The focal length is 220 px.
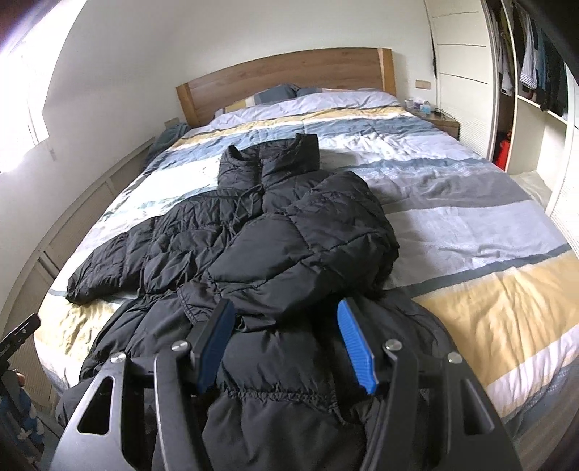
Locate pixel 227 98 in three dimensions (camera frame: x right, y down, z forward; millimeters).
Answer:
(-486, -1252, 1561)

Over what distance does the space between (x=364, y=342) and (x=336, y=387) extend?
0.153 m

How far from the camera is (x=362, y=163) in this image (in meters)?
0.608

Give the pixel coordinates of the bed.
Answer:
(489, 290)

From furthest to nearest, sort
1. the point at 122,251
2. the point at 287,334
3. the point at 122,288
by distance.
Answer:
the point at 122,251 > the point at 122,288 > the point at 287,334

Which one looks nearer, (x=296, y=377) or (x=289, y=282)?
(x=296, y=377)

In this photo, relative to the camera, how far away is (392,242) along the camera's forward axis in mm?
295

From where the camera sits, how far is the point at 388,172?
54.8cm

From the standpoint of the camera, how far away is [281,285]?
0.253 metres

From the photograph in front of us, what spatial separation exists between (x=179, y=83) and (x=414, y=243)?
214.4cm

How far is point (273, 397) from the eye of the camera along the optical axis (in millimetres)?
180

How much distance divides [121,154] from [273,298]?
1.987 meters

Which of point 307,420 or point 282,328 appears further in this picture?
point 282,328

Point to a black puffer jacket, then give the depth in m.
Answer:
[261,232], 0.308 m

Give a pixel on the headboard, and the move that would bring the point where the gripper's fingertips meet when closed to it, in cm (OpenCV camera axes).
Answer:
(290, 76), offset (4.1, -139.4, 128.9)

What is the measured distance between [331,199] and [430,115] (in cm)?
181.1

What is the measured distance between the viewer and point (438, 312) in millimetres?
259

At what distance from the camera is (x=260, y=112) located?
4.532ft

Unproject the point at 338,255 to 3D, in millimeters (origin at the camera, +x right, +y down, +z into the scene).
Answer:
(64, 13, 263)

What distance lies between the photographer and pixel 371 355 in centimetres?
6.9
